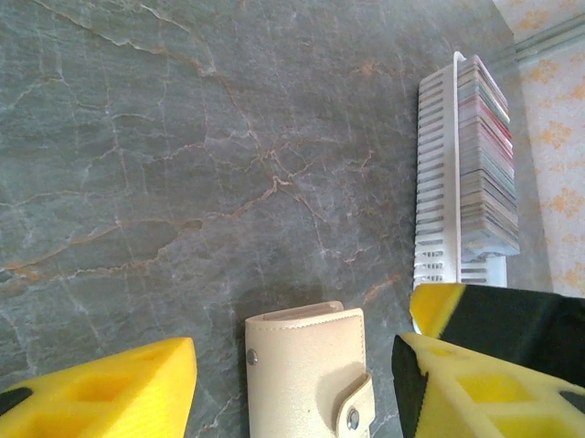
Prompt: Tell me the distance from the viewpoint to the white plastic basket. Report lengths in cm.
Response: ~28.1 centimeters

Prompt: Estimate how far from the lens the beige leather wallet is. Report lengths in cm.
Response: ~16.2 centimeters

